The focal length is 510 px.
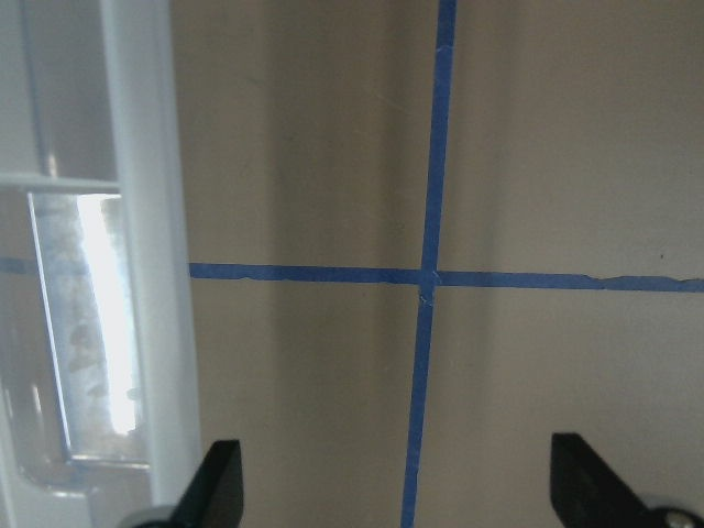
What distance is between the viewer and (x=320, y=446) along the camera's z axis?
36.2 centimetres

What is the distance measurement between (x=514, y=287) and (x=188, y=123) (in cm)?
22.6

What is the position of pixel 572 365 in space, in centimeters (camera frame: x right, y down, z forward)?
(14.9, 7.0, 35.0)

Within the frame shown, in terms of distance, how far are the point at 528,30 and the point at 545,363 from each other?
0.694 ft

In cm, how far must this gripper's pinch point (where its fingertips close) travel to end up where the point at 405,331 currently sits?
18.1

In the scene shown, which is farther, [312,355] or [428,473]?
[428,473]

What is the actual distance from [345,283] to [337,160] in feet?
0.256

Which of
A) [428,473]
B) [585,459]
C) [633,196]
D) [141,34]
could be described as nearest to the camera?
[585,459]

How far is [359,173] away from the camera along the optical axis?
310mm

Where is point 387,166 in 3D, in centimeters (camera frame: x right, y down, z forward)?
(2.0, -5.9, 31.0)

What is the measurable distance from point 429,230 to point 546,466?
0.653ft

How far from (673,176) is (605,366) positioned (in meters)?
0.132

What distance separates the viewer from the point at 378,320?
13.25 inches

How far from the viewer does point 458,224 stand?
32.1cm

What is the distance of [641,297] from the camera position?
0.338 metres

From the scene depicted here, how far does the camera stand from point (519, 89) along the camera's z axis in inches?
11.79

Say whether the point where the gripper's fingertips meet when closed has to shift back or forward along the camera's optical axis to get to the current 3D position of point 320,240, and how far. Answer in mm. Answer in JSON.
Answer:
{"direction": "forward", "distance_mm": 161}

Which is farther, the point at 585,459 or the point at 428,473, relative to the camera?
the point at 428,473

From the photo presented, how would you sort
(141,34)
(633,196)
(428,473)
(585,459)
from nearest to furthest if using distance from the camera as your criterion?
(585,459) < (141,34) < (633,196) < (428,473)

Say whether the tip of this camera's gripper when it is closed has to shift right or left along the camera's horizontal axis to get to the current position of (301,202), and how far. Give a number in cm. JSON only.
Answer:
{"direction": "left", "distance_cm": 4.4}

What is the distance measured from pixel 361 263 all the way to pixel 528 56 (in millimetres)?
156

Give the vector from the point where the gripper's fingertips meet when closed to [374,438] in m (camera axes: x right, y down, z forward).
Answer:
(0.002, 0.065, 0.201)

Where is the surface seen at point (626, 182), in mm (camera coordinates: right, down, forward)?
(168, -51, 316)

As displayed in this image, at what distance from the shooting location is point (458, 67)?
295 mm

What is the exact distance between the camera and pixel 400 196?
31.5 cm

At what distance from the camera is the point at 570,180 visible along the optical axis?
315mm

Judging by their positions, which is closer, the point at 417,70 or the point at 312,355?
the point at 417,70
